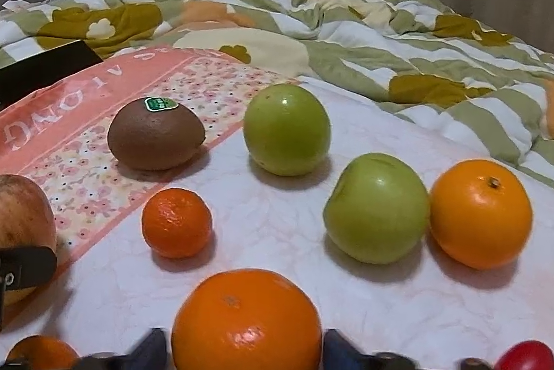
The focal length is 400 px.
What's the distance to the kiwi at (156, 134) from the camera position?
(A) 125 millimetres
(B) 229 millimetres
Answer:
B
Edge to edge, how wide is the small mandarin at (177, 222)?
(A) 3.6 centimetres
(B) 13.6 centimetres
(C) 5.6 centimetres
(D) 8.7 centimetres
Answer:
A
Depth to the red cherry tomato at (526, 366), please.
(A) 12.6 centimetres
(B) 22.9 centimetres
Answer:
A
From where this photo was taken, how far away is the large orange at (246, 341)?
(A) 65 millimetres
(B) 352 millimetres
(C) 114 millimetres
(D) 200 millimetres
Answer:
C
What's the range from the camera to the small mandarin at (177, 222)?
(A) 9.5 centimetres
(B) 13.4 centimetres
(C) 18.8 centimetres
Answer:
C
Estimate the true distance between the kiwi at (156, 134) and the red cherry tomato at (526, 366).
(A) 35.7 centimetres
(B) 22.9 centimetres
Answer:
B
